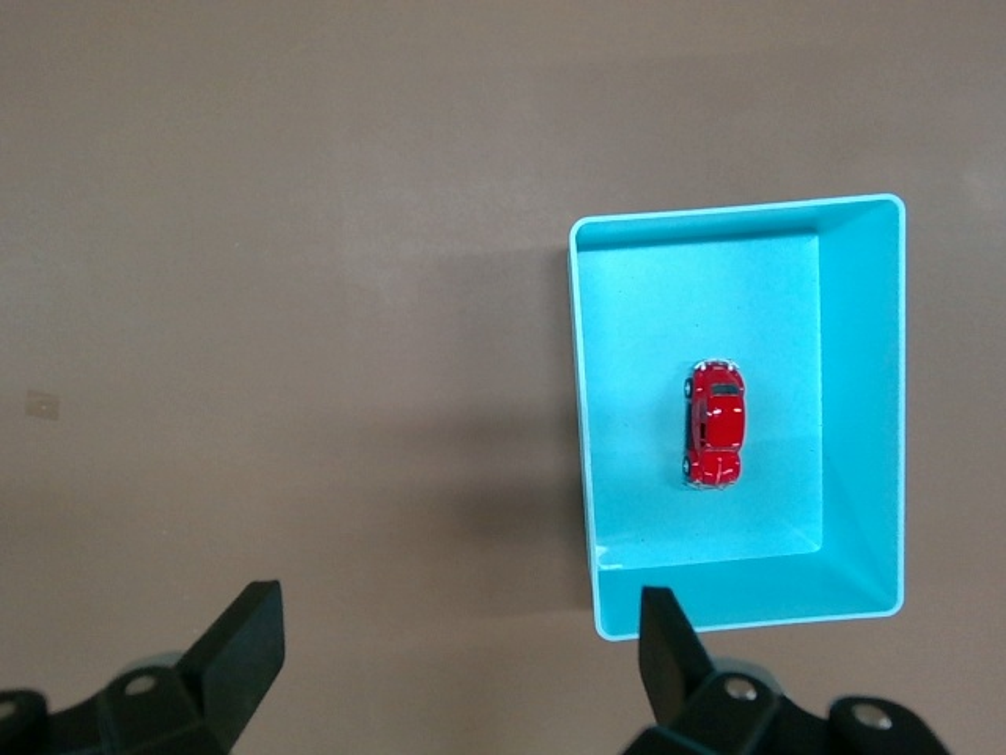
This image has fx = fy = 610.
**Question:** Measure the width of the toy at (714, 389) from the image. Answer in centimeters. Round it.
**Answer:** ~5 centimeters

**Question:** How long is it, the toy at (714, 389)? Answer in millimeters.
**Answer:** ~111 millimeters

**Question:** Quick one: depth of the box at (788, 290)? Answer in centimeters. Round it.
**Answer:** ~53 centimeters

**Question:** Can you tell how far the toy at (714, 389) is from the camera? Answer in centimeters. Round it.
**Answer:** ~51 centimeters

